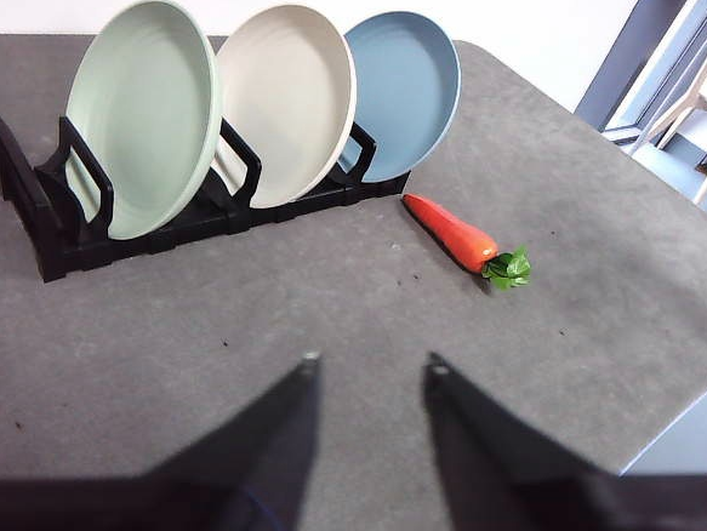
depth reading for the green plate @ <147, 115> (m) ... 0.49
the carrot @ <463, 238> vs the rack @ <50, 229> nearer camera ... rack
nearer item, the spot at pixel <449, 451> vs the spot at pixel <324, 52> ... spot at pixel <449, 451>
